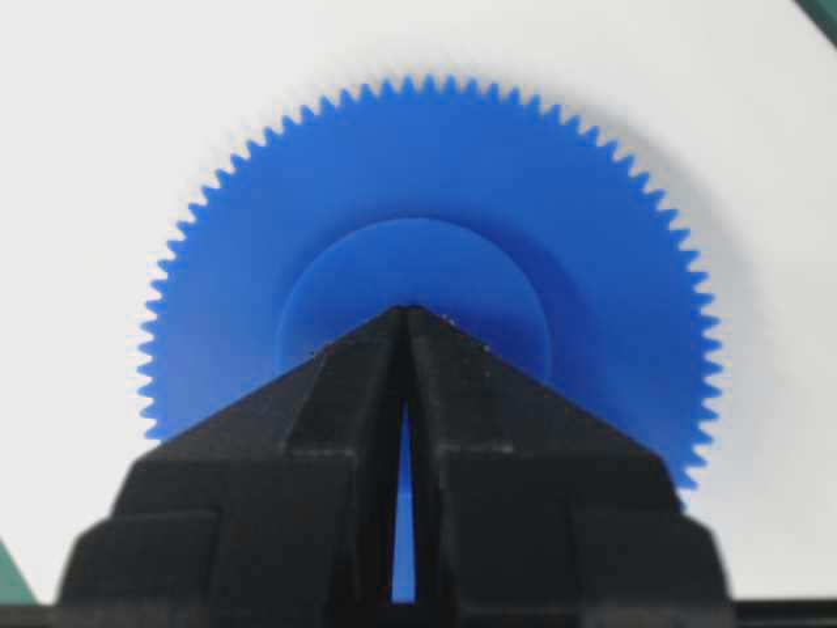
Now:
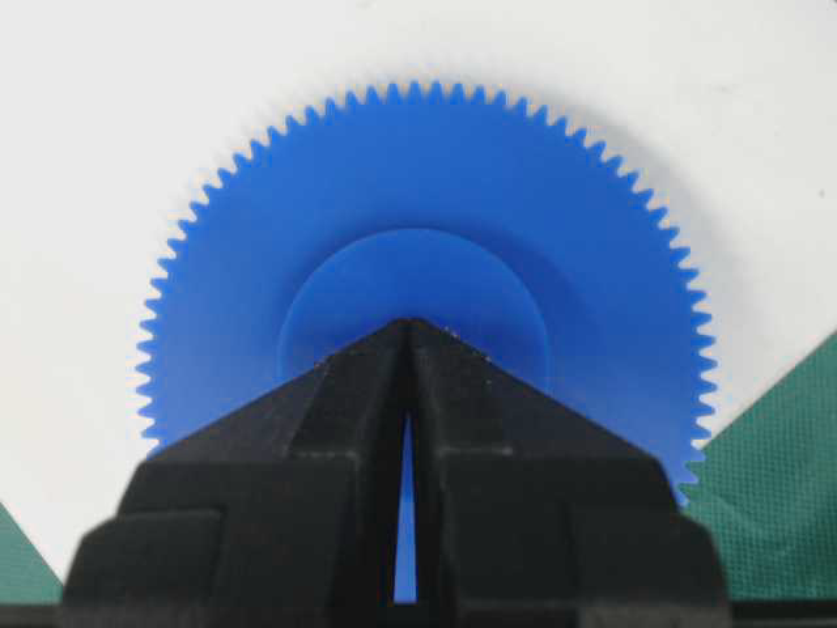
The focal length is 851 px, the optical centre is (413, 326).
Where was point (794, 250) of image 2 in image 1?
out of view
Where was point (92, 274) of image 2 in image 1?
hidden
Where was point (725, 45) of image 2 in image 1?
out of view
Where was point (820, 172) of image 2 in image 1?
out of view
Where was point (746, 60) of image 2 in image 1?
out of view
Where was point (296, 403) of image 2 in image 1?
on the gripper
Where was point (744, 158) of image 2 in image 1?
out of view
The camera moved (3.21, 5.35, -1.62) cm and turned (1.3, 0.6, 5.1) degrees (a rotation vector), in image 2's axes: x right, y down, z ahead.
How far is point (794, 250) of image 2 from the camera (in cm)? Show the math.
In image 1: out of view, so can't triangulate
Estimated depth: about 17.9 cm
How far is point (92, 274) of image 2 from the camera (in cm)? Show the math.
In image 1: hidden, so can't triangulate
Estimated depth: about 20.2 cm
